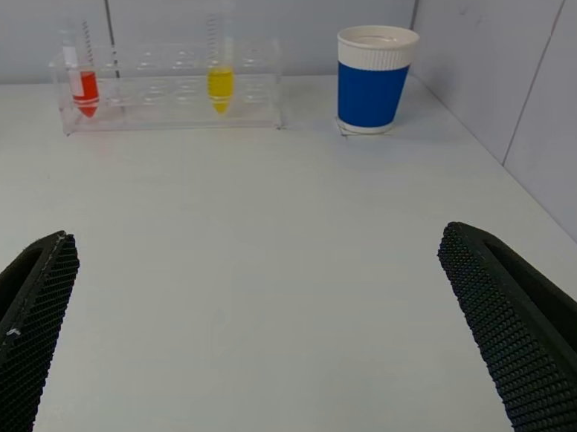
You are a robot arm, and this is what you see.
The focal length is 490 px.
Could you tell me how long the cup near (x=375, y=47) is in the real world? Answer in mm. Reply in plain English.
Looks like 108 millimetres.

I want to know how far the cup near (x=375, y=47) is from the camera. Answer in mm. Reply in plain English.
Maybe 440 millimetres.

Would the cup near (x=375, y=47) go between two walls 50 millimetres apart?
no

